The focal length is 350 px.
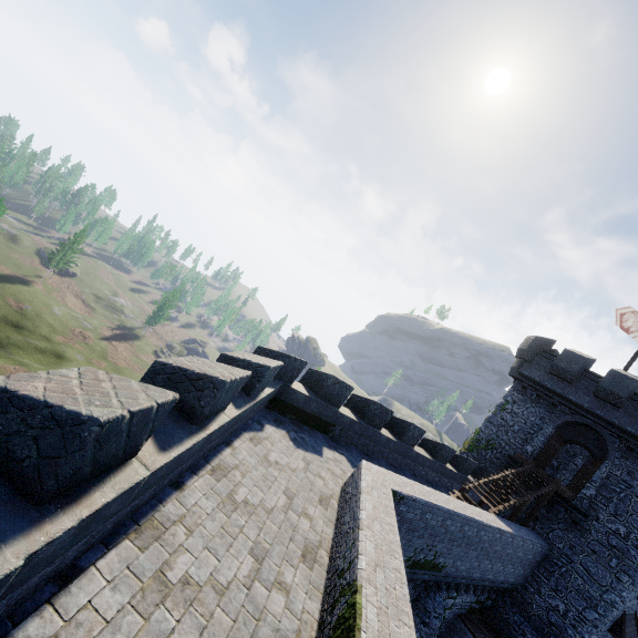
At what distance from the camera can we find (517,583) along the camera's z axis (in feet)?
63.7

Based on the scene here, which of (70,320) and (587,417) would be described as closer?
(587,417)

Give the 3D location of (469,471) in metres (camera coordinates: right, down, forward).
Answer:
(8.81, 8.98, 21.60)

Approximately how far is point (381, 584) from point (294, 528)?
217 cm

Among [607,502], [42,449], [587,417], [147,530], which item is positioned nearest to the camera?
[42,449]

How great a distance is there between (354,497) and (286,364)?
449 centimetres

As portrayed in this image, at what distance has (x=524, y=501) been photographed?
60.9 ft

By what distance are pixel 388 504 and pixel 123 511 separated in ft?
20.9

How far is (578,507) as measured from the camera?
19771mm

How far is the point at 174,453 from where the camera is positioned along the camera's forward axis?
483cm

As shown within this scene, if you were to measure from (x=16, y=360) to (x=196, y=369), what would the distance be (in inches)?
2378

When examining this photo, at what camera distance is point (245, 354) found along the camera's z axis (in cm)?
936

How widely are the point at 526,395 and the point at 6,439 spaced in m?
27.3

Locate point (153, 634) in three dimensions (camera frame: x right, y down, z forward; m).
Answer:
(-1.77, 3.34, 3.83)

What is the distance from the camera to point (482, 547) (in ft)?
49.3

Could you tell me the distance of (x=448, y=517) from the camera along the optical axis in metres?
12.4

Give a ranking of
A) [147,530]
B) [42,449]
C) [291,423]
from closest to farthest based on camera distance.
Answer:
[42,449] → [147,530] → [291,423]

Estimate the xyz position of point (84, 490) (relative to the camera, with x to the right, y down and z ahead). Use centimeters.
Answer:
(-227, 165, 342)

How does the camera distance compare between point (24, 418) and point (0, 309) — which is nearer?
point (24, 418)

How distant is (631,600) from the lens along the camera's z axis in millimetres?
19058

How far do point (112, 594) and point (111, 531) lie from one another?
0.73 m

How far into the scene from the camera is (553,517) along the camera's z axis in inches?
814

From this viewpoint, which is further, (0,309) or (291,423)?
(0,309)
